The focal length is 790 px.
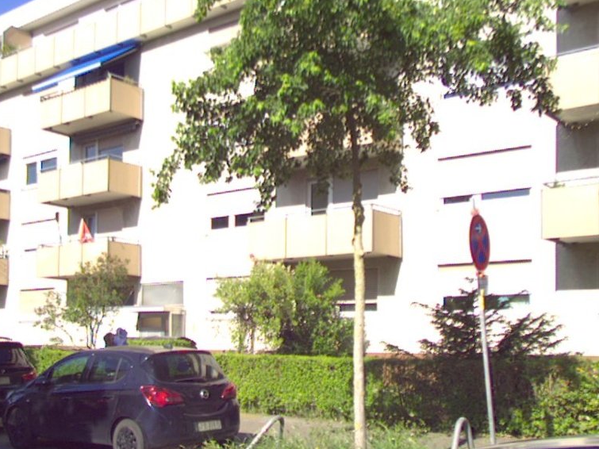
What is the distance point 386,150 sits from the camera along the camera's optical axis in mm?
9755

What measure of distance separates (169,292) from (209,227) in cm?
272

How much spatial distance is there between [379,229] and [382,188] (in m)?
1.83

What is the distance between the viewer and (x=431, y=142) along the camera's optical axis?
28.7 feet

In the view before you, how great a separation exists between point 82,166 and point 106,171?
397 cm

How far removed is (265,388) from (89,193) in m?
15.1

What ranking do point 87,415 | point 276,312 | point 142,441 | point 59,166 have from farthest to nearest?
point 59,166, point 276,312, point 87,415, point 142,441

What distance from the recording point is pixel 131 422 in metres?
9.40

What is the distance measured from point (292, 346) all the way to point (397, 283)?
3.48 metres

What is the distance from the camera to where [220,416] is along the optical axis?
991cm

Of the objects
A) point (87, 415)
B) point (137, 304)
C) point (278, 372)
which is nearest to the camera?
point (87, 415)

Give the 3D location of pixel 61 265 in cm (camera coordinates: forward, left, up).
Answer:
(2776, 853, -141)

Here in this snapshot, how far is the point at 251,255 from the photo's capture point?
22572 millimetres

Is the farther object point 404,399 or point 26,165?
point 26,165

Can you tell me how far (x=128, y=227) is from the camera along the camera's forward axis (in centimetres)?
2819

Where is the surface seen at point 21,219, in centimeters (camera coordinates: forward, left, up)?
(3228, 1158, 25)

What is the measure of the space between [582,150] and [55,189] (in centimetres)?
1785

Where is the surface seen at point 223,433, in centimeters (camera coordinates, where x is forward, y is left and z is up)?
(971, 96, -255)

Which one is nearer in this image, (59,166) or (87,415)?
(87,415)

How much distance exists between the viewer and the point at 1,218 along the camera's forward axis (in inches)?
1277

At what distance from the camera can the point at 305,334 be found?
786 inches

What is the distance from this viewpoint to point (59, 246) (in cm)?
3034

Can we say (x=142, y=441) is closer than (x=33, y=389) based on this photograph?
Yes
